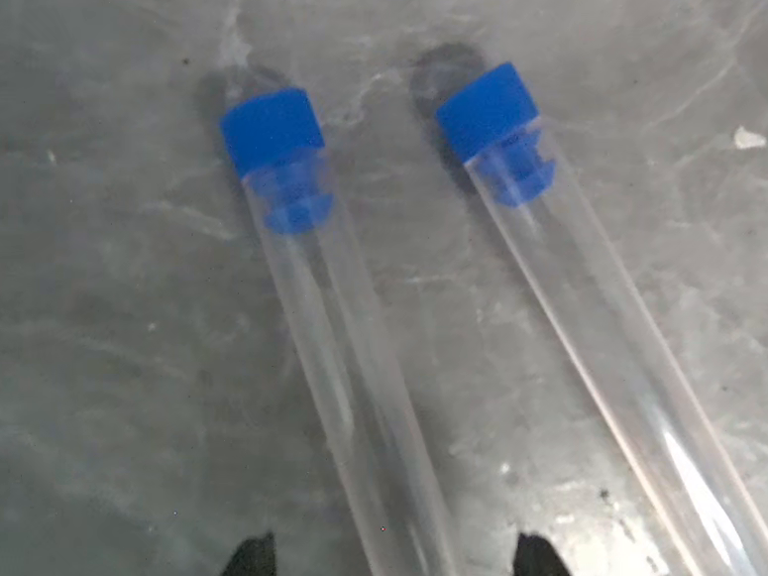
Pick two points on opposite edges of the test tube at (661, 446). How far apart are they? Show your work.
Actual span ≈ 1.6 cm
Edges: (630, 464), (708, 421)
Span in the image = √((708 − 630)² + (464 − 421)²) = 89 px
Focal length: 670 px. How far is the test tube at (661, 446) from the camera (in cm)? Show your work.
Distance from the camera = focal length × actual span ÷ span in the image = 670 × 1.6 ÷ 89 = 12.0 cm
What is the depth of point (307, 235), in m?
0.117
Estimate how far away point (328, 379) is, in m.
0.115
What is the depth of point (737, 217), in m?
0.123
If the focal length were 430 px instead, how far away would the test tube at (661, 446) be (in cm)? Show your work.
Distance from the camera = focal length × actual span ÷ span in the image = 430 × 1.6 ÷ 89 = 7.7 cm
